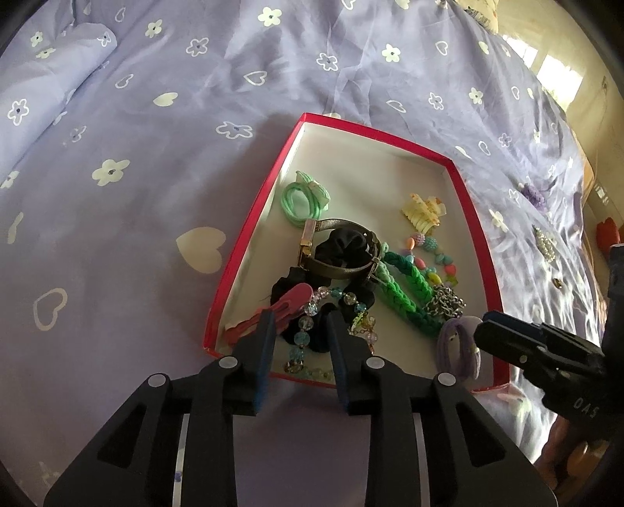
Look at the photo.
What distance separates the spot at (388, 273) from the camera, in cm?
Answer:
It's about 16.8 centimetres away.
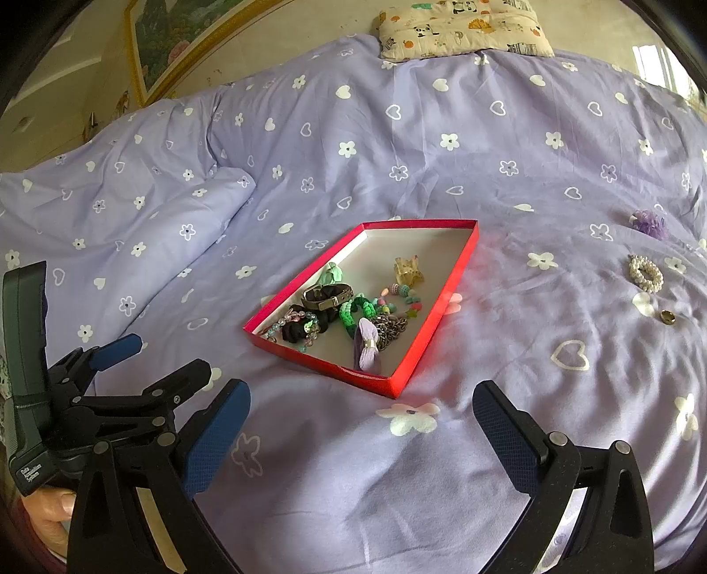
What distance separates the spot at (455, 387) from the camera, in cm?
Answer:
It's about 19.1 centimetres away.
